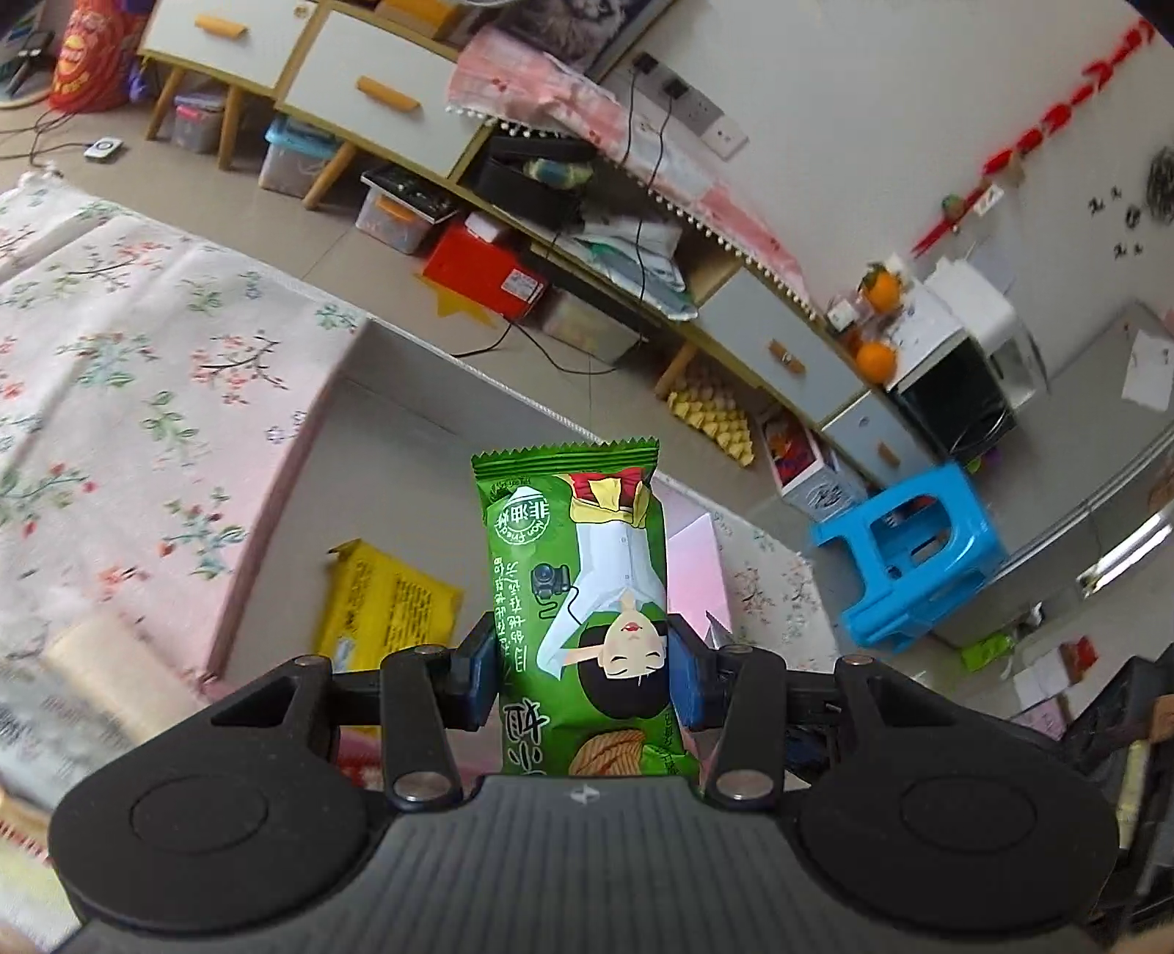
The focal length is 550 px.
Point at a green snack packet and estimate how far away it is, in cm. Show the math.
Position in the image: (579, 580)
Endpoints: (495, 622), (668, 605)
Size in pixels = √((668 − 495)² + (622 − 605)²) = 174 px
Real size ≈ 4.2 cm
Depth = focal length × real size / size in pixels = 550 × 4.2 / 174 = 13.3 cm
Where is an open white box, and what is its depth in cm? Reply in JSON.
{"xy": [412, 411], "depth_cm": 29.8}
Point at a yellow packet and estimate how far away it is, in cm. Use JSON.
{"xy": [389, 596], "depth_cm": 20.6}
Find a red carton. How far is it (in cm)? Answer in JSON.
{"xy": [486, 270], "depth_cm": 97.1}
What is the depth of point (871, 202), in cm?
108.1
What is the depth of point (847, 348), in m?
1.133
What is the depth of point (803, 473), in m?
1.376
